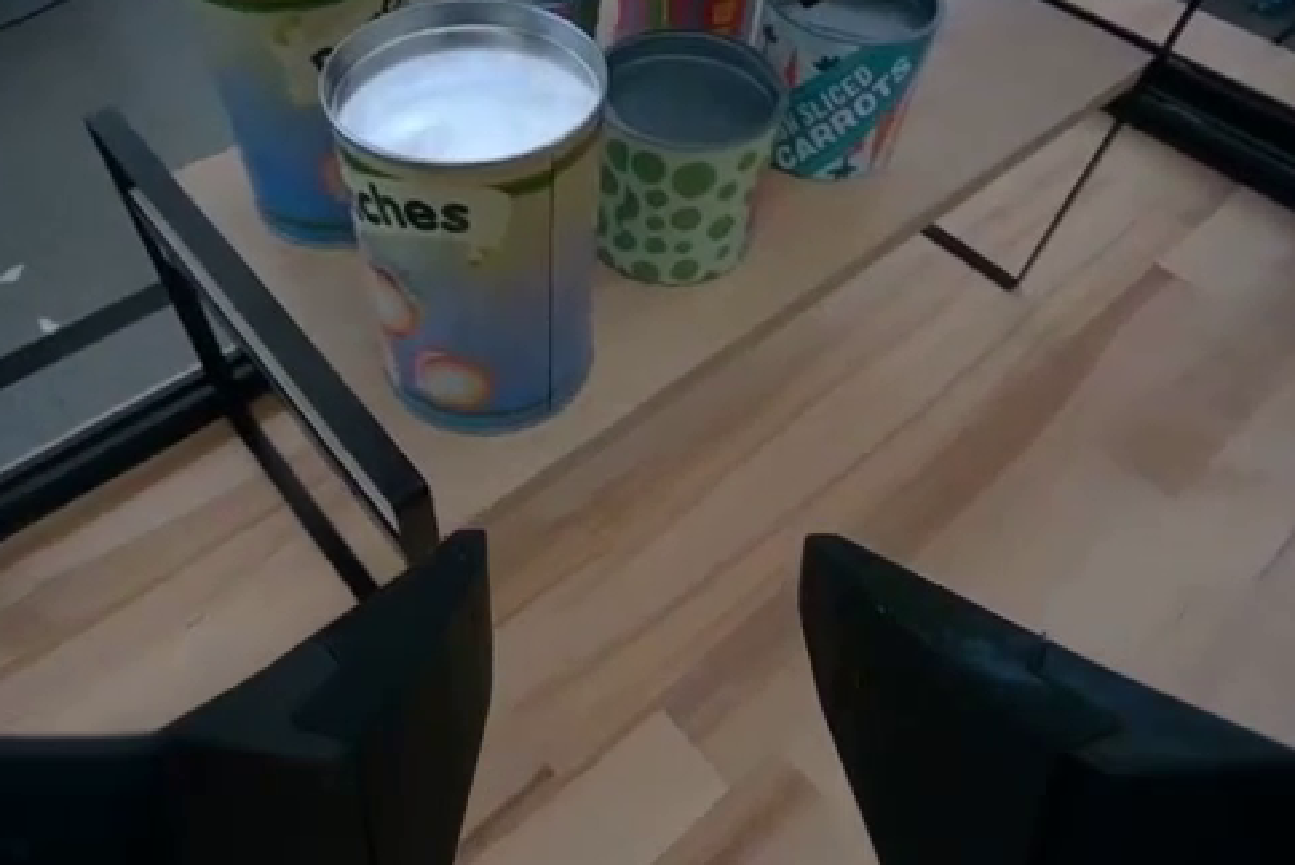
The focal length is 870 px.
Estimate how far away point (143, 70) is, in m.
2.096
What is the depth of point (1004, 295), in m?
0.510
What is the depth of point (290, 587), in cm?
39.3
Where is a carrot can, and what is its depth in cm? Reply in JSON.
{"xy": [857, 73], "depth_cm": 29.6}
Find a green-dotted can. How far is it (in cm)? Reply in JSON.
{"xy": [688, 156], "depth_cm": 25.2}
